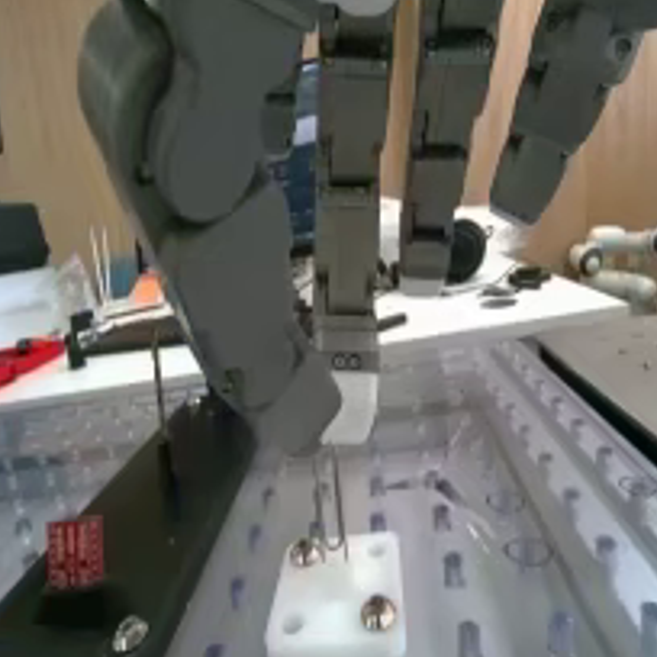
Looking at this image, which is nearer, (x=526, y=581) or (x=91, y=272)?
(x=526, y=581)

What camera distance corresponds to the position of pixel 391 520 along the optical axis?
17.4 centimetres

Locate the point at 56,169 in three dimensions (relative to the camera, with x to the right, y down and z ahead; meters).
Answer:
(-1.766, -0.781, 2.869)

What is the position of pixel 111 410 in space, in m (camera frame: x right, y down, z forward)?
(-0.169, 0.048, 0.348)

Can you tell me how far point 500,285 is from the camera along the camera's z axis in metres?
0.818

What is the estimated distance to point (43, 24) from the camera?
2735 mm

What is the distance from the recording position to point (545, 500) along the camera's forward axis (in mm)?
167

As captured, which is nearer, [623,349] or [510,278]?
[623,349]

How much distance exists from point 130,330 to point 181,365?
32.0cm

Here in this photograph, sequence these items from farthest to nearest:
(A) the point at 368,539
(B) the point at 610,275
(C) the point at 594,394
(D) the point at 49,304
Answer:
(B) the point at 610,275 > (D) the point at 49,304 > (C) the point at 594,394 > (A) the point at 368,539

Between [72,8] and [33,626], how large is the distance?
334.1 centimetres

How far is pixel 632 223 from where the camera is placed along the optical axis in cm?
253.9

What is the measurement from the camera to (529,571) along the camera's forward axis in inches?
5.47

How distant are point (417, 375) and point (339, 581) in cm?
18.6

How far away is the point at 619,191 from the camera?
98.97 inches

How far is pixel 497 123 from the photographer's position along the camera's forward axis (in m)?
2.309

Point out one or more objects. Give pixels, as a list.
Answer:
- thin upright rod (162, 400)

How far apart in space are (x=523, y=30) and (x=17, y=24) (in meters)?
3.012
